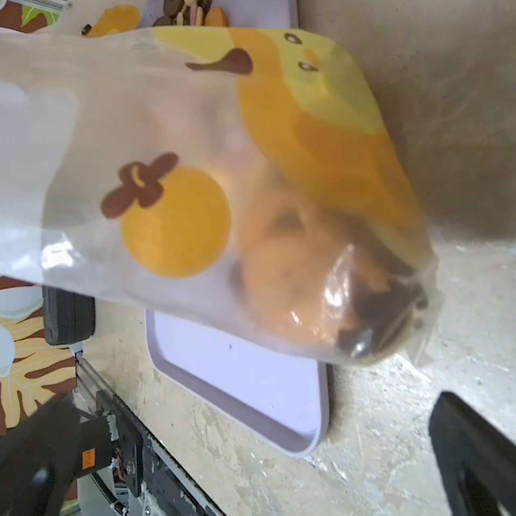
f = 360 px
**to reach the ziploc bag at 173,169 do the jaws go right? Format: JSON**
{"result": false}

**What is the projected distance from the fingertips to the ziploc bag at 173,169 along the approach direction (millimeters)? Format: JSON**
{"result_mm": 32}

